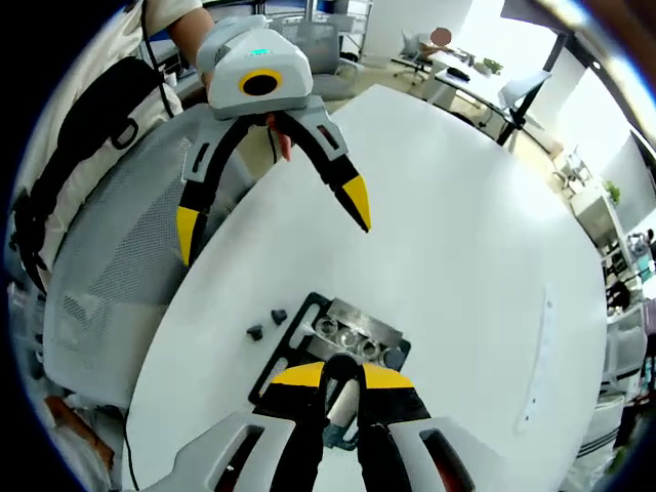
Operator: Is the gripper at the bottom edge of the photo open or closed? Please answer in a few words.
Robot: Closed, or nearly so.
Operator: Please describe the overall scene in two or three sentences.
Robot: The photo is a wide-angle view of a white table in a bright, office-like room with chairs and desks in the background. Two gripper devices with black and yellow fingers are visible, one at the bottom edge and another held by a person at the upper left. On the table there is a dark tray containing metallic items, with two small dark pieces lying beside it.
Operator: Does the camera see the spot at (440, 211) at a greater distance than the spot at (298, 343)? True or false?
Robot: true
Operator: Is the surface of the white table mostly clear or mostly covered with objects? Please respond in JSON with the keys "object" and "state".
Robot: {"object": "white table", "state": "mostly clear"}
